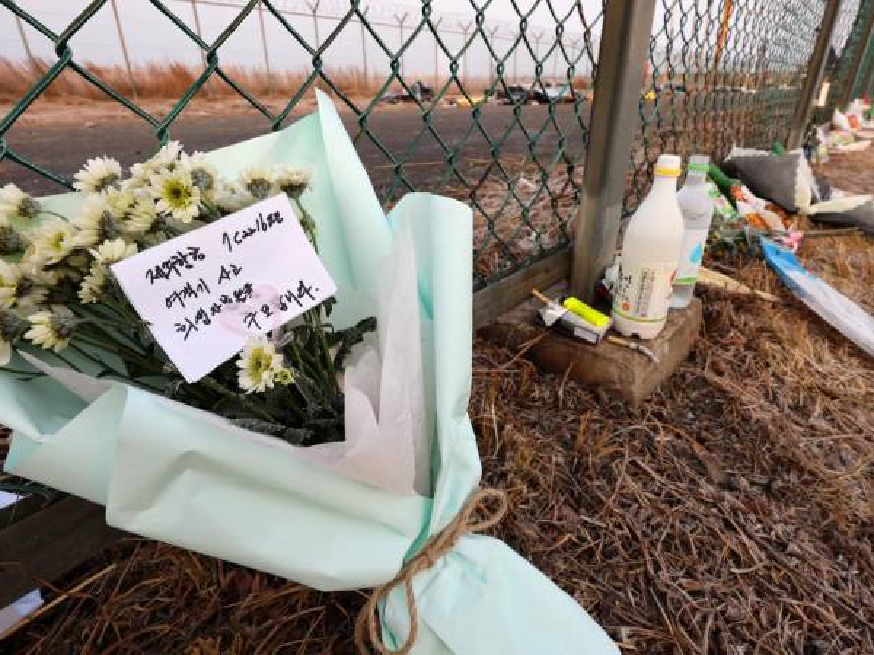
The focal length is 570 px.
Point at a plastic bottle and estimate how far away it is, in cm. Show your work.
Location: (650, 256)
Opposite edges: (634, 335), (670, 155)
Apparent span = sqrt((670 - 634)^2 + (335 - 155)^2) = 184 px
Actual span: about 22.5 cm
Distance = focal length * actual span / apparent span = 570 * 22.5 / 184 = 69.7 cm
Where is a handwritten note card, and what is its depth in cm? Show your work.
Location: (225, 284)
Opposite edges: (143, 319), (312, 249)
Apparent span = sqrt((312 - 143)^2 + (319 - 249)^2) = 183 px
Actual span: about 11.1 cm
Distance = focal length * actual span / apparent span = 570 * 11.1 / 183 = 34.6 cm
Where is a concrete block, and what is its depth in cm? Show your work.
Location: (605, 354)
Opposite edges: (482, 336), (686, 357)
Apparent span = sqrt((686 - 482)^2 + (357 - 336)^2) = 205 px
Actual span: about 28.0 cm
Distance = focal length * actual span / apparent span = 570 * 28.0 / 205 = 77.9 cm
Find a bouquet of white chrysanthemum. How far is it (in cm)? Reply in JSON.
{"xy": [95, 316], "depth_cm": 34.3}
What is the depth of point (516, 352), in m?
0.818
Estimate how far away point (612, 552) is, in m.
0.573
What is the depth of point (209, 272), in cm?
34.1
